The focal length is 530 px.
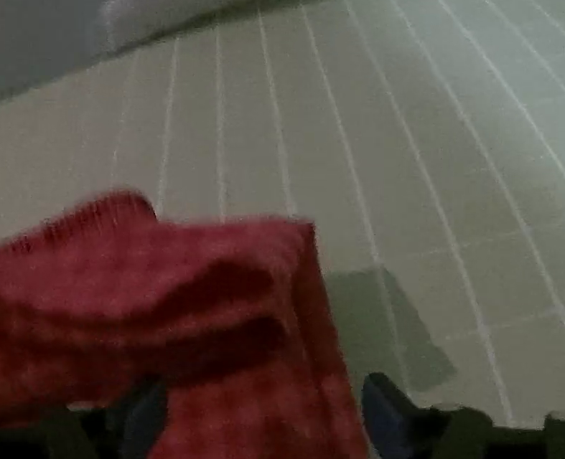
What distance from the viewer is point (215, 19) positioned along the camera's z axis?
463 mm

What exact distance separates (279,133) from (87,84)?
21.2 cm

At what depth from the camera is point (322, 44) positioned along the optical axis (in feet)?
1.296

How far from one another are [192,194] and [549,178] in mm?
208

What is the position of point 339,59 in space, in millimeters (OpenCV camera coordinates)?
(42, -125, 378)

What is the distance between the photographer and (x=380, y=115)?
329mm

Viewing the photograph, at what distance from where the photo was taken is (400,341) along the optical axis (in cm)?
23.2

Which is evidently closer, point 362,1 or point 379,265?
point 379,265

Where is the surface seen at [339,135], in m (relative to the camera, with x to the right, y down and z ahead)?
(0.035, -0.058, 0.325)

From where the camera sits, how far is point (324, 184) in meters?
0.301

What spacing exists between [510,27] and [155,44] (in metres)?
0.305

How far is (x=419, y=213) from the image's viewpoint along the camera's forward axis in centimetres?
27.5

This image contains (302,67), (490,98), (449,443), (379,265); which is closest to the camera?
(449,443)

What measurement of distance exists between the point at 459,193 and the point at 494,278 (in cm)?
5.6

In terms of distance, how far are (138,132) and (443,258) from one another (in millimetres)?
236

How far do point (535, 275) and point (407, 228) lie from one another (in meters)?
0.070

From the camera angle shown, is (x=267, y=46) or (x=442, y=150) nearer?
(x=442, y=150)

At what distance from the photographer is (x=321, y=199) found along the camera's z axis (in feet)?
0.965

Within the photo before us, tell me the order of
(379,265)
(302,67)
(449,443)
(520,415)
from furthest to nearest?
1. (302,67)
2. (379,265)
3. (520,415)
4. (449,443)

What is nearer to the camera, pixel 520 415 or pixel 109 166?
pixel 520 415

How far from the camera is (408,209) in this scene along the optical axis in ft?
0.913

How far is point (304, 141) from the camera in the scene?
328mm

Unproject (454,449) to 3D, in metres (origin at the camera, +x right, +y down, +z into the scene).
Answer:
(0.027, 0.034, 0.077)
